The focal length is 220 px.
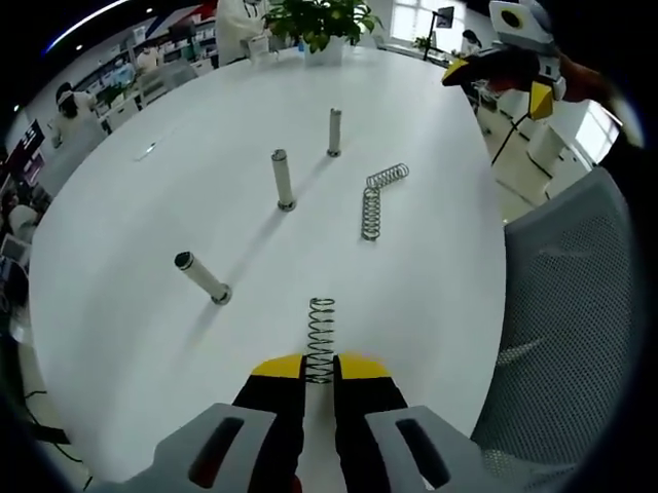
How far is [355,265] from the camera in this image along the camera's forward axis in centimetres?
16.6

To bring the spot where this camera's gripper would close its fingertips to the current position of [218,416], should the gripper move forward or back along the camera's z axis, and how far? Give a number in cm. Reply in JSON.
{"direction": "back", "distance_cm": 6.8}

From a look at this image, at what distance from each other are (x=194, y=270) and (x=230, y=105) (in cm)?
42.5

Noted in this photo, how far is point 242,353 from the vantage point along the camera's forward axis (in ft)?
0.431

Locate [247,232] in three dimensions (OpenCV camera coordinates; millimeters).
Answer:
(-66, -20, 180)

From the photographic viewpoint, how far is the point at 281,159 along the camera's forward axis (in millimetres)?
145

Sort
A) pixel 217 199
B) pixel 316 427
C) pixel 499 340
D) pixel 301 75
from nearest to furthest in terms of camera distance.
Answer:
pixel 316 427 → pixel 499 340 → pixel 217 199 → pixel 301 75

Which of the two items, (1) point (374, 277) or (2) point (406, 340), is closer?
(2) point (406, 340)

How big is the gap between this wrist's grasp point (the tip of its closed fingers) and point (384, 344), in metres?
0.043

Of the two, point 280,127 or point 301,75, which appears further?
point 301,75

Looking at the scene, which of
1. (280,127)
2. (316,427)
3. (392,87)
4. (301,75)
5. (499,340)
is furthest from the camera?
(301,75)

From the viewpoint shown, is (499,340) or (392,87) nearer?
(499,340)

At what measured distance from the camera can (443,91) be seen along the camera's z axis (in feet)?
1.536

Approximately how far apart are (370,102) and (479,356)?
43.6 centimetres

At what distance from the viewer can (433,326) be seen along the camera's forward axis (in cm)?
14.1

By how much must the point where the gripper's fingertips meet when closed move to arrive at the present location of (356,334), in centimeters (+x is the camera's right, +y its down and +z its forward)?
(1.9, -0.5, 2.5)

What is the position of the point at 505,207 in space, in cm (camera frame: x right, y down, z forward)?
(154.9, -41.1, 133.6)

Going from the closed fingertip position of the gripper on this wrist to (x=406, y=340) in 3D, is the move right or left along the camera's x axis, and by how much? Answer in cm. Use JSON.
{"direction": "right", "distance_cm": 5.5}

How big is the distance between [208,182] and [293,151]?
0.108 metres

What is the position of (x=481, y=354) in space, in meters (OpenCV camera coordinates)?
(0.127, 0.079, 0.127)

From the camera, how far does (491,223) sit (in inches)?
7.56

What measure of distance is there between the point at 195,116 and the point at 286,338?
18.84 inches

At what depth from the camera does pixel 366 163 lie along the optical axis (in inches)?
9.02

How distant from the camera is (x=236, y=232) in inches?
7.12

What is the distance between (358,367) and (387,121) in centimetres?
34.6

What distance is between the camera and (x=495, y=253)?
6.81 inches

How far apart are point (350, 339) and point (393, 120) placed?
0.337m
